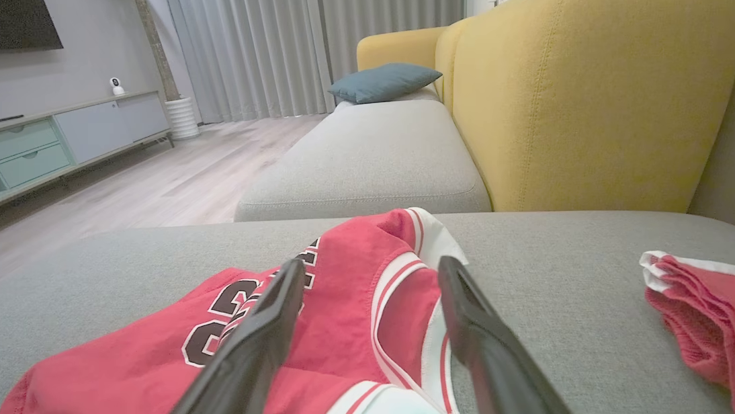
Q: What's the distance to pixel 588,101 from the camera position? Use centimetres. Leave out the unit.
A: 49.3
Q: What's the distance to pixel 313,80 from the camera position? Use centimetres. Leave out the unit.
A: 372.9
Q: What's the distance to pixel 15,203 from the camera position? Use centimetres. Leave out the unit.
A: 204.3
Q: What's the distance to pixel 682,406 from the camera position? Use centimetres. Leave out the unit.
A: 19.3
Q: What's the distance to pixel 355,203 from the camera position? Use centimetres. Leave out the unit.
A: 67.2
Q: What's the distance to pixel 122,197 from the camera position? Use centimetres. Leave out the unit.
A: 190.7
